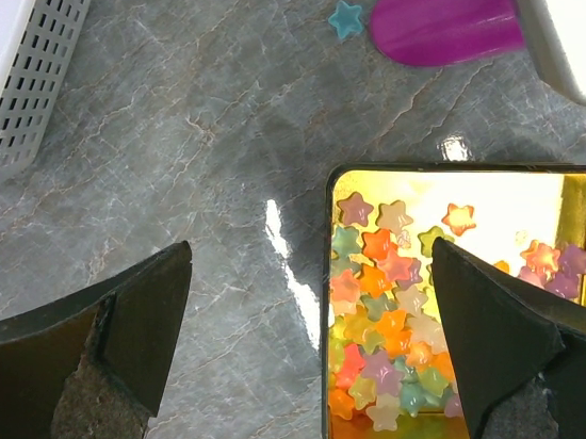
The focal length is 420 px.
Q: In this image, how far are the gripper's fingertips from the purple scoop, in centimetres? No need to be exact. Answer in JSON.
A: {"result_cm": 16}
